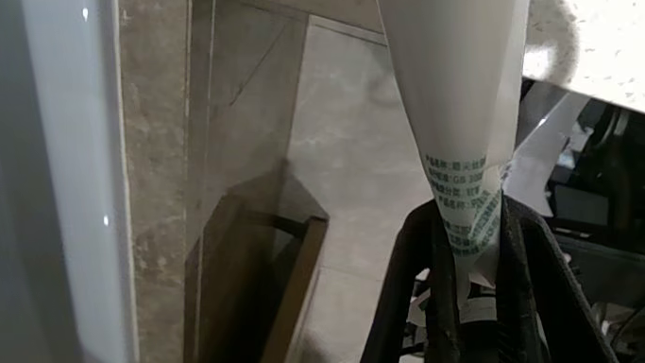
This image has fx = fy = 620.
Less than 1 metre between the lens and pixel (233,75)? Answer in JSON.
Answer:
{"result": true}
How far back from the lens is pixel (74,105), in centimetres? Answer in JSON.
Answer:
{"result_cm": 59.5}
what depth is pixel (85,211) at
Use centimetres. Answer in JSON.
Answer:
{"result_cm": 66.7}
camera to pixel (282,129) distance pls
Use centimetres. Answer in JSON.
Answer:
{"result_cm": 119.7}
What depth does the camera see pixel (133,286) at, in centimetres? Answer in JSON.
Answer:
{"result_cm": 71.6}
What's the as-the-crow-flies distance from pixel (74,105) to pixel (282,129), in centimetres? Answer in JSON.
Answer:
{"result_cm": 62.0}
